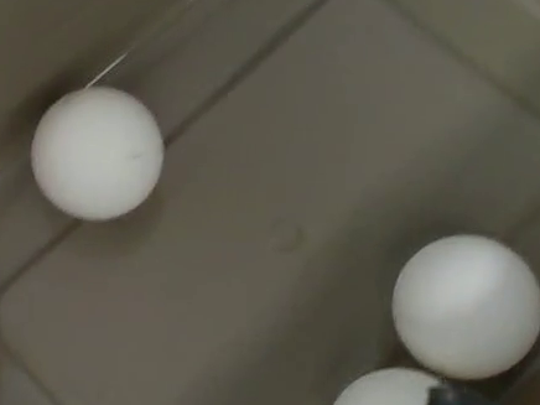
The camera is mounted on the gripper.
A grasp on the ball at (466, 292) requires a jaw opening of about 4 centimetres.
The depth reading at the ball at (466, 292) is 30 centimetres.
